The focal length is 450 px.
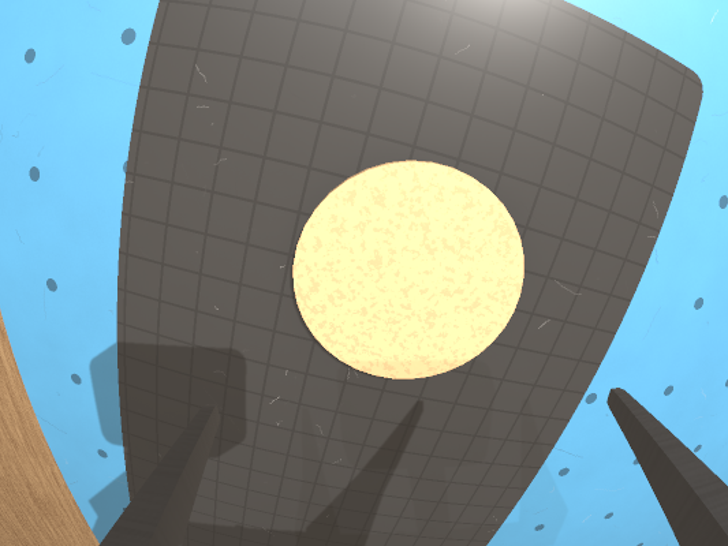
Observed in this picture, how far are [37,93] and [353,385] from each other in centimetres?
18.2

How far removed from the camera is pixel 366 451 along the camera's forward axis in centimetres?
19.7

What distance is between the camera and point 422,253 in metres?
0.159

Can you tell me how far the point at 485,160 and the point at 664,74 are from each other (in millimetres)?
86

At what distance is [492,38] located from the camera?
0.135 metres

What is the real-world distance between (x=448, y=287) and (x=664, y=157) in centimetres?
10.5

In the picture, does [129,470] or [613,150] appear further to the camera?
[129,470]

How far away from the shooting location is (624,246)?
162 millimetres

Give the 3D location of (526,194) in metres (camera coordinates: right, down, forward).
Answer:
(0.060, -0.029, 0.155)

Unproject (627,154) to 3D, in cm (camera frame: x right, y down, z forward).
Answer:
(10.2, -4.6, 14.8)

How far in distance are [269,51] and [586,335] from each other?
169mm

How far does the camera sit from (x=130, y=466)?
0.205 meters

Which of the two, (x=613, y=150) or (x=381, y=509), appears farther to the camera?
(x=381, y=509)

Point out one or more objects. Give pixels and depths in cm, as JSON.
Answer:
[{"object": "coaster", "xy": [409, 269], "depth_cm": 16.1}]

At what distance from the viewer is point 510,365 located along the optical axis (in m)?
0.181

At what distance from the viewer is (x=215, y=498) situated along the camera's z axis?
0.212 metres

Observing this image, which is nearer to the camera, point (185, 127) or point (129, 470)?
point (185, 127)

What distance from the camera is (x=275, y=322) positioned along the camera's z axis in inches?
6.81
